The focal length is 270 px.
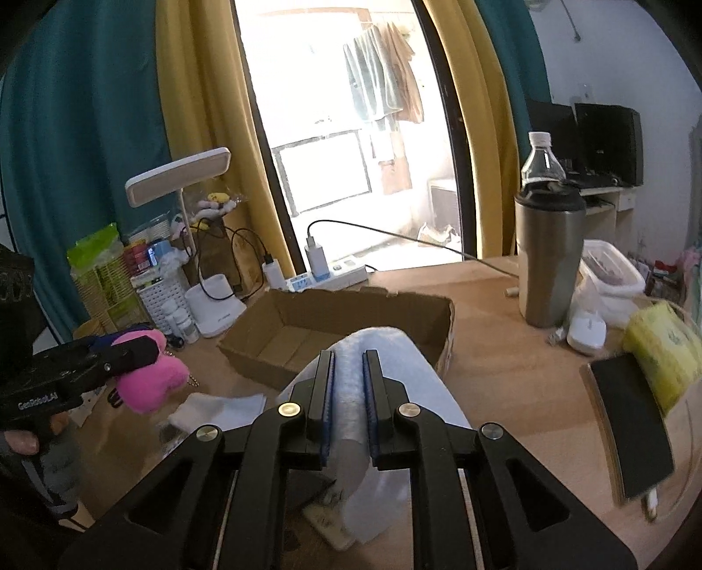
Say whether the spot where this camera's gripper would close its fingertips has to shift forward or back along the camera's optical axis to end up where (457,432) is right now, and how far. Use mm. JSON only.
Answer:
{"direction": "back", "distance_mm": 60}

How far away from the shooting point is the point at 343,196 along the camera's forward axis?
2213 mm

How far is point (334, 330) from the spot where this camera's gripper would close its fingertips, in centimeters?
24.6

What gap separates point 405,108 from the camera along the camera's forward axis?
130.2 cm

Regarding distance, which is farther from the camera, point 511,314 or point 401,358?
point 511,314

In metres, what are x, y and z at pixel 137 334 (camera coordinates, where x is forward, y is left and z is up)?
(0.155, 0.156, -0.035)

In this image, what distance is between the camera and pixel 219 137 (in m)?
0.53

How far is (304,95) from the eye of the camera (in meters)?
1.59

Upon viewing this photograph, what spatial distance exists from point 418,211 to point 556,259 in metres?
2.18

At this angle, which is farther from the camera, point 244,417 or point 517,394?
point 244,417

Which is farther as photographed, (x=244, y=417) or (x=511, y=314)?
(x=511, y=314)

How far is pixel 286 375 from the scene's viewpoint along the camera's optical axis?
26.5 cm

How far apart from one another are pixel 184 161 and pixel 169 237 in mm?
323

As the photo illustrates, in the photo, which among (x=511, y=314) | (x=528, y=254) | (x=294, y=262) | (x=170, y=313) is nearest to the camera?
(x=528, y=254)

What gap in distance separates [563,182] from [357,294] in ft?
0.93

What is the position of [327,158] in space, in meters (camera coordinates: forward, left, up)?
(2.050, 0.155, 1.060)

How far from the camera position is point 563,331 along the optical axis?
240mm

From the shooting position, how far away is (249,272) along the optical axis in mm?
581

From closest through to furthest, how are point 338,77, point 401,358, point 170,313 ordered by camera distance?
point 401,358, point 170,313, point 338,77

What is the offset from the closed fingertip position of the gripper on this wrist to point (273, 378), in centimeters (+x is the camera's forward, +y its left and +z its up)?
(15.6, 8.4, -6.6)

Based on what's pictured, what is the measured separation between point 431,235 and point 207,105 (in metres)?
2.06

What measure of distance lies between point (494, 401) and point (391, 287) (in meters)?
0.27

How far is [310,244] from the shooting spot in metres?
0.49

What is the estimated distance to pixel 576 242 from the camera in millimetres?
201

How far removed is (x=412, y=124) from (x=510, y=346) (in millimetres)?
1506

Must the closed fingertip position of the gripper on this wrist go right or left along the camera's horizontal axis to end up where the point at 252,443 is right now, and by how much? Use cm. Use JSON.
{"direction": "left", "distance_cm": 2.6}

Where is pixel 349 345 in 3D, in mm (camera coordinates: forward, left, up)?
(122, -1, -27)
